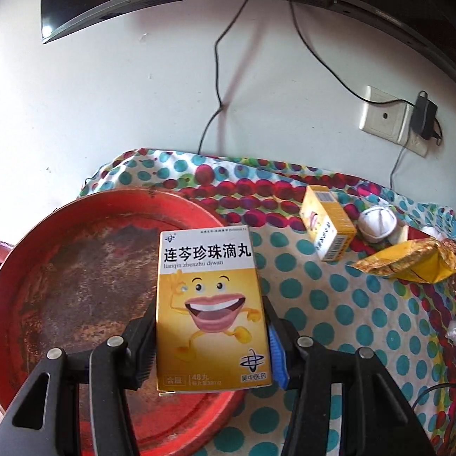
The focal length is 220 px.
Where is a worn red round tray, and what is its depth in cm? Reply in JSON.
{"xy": [82, 274], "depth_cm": 22.7}
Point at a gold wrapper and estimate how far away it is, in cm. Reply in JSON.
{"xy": [389, 263], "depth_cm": 18.9}
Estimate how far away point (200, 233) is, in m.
0.118
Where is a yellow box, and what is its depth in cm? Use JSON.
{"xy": [212, 341], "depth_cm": 8.8}
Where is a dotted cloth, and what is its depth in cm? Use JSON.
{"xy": [349, 309], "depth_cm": 18.8}
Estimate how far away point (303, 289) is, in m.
0.210
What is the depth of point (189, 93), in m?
0.297
